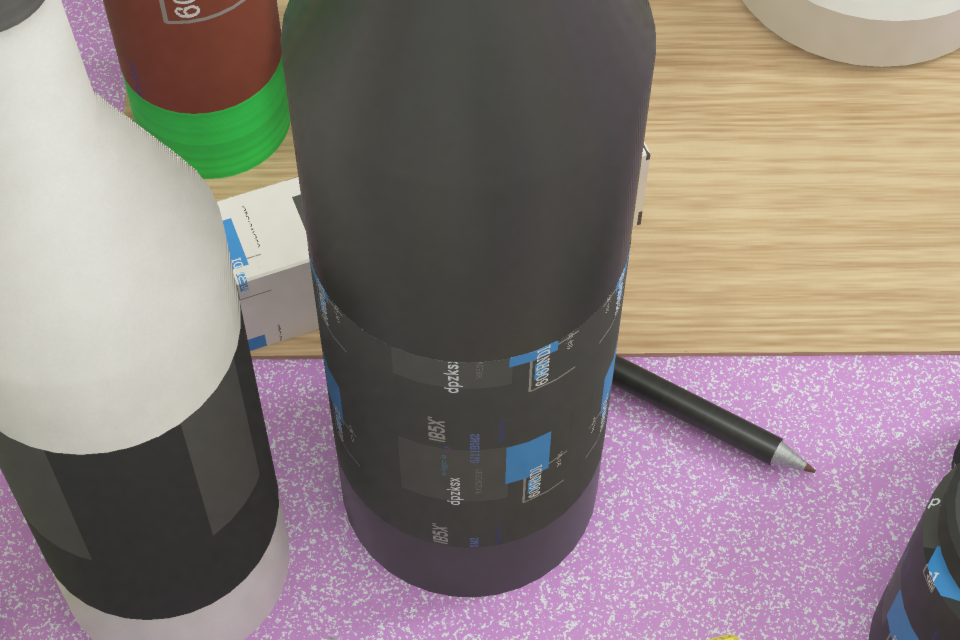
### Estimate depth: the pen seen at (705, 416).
The camera sees the pen seen at (705, 416) at a depth of 620 millimetres.

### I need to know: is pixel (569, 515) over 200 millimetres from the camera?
Yes.

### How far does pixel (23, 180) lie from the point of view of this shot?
The depth of pixel (23, 180) is 394 millimetres.

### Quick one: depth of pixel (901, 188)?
In camera coordinates, pixel (901, 188) has a depth of 682 millimetres.

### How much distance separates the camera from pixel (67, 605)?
Pixel (67, 605) appears at a camera distance of 596 millimetres.

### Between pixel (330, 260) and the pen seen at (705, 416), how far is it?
The segment joining the pen seen at (705, 416) and pixel (330, 260) has a length of 206 millimetres.

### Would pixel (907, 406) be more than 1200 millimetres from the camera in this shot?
No.

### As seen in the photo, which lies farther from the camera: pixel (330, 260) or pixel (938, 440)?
Between pixel (330, 260) and pixel (938, 440), the greater distance from the camera belongs to pixel (938, 440).

